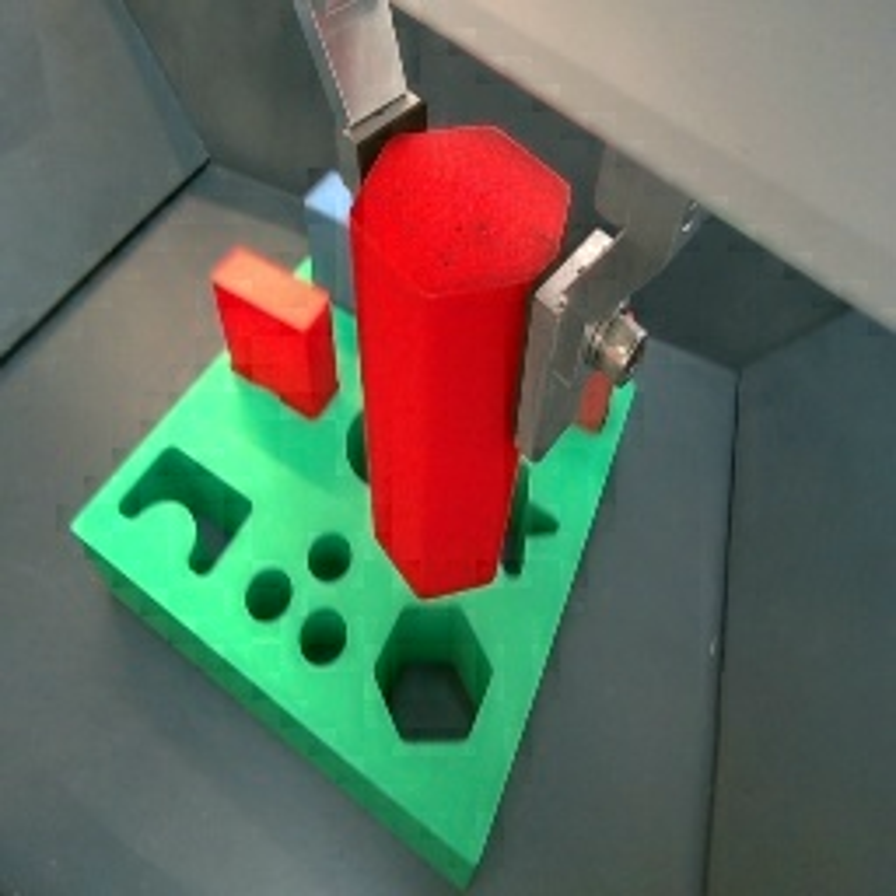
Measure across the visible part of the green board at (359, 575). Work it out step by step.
Physical span ≈ 23.4 cm
Edge pixels: (104, 490), (552, 640)
Span in the image = √((552 - 104)² + (640 - 490)²) = 472 px
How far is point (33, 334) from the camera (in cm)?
40.2
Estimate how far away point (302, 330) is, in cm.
27.6
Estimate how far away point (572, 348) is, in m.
0.12
